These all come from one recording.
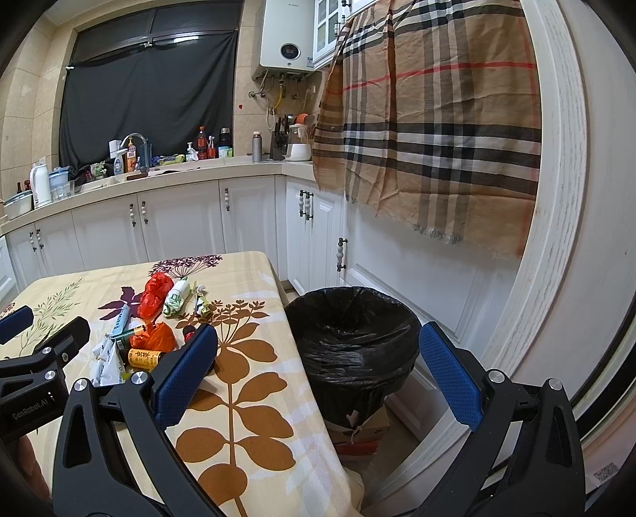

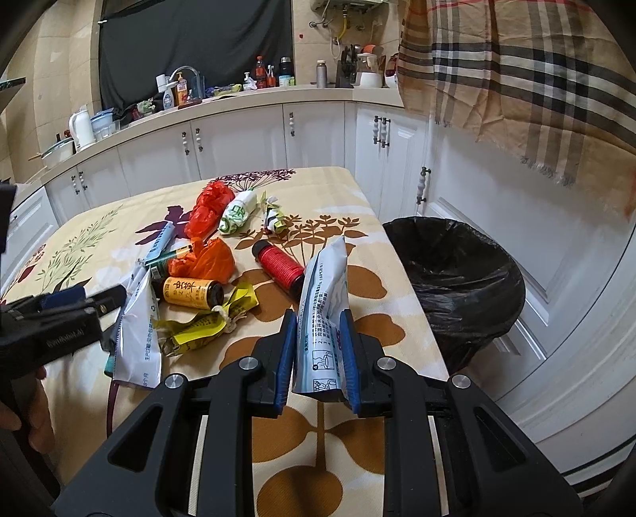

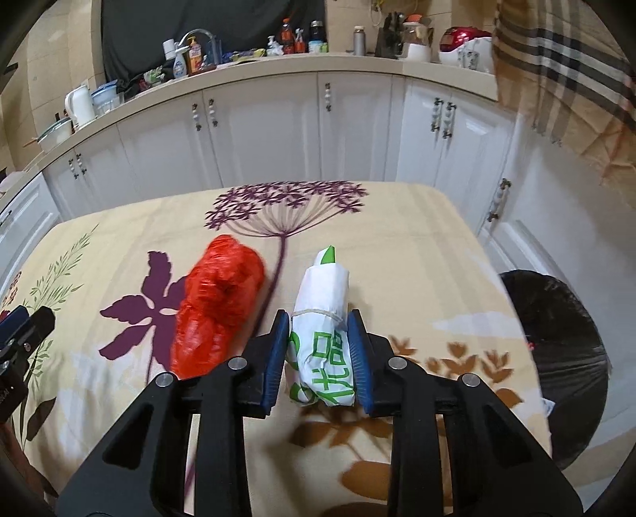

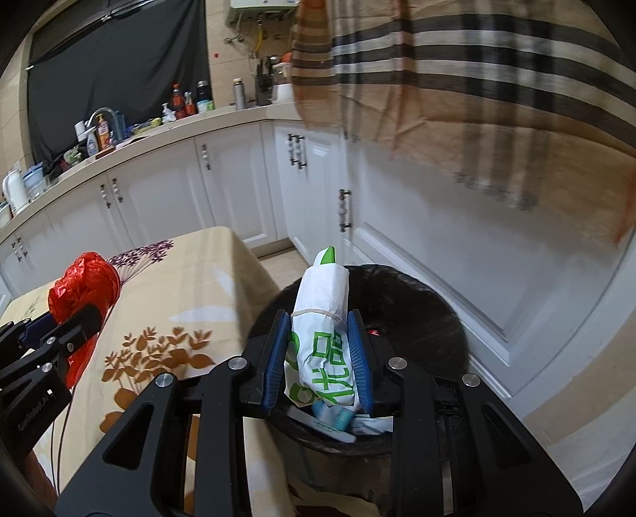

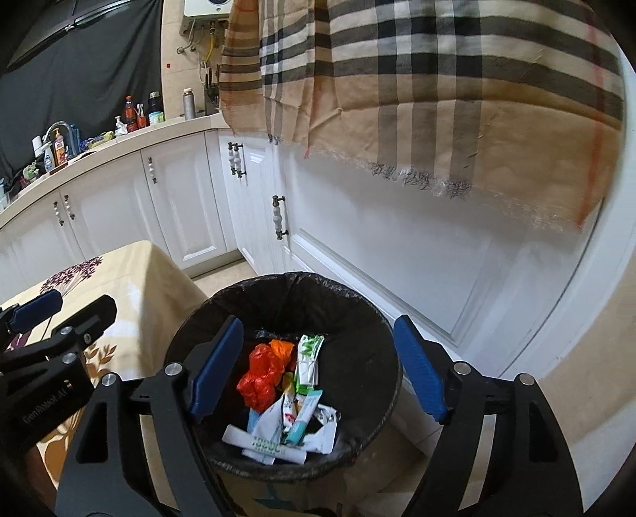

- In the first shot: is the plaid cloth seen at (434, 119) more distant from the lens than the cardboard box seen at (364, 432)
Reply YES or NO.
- NO
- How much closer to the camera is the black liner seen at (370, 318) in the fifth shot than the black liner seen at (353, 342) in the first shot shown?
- 0.224 meters
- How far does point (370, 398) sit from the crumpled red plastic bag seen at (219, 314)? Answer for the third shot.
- 0.092 meters
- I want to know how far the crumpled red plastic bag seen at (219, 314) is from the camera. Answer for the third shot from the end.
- 0.123 meters
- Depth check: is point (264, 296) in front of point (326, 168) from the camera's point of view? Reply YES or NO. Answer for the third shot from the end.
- YES
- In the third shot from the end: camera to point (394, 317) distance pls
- 0.148 meters
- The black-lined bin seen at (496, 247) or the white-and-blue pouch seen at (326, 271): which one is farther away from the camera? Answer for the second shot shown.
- The black-lined bin
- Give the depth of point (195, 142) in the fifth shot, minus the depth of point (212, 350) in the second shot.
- 0.720 meters
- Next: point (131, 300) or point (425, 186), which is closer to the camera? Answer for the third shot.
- Point (131, 300)
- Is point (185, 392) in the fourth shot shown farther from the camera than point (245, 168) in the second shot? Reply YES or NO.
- NO
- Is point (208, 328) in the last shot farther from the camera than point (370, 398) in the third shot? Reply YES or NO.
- YES
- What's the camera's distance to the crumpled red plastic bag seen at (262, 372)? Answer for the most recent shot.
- 0.289 meters
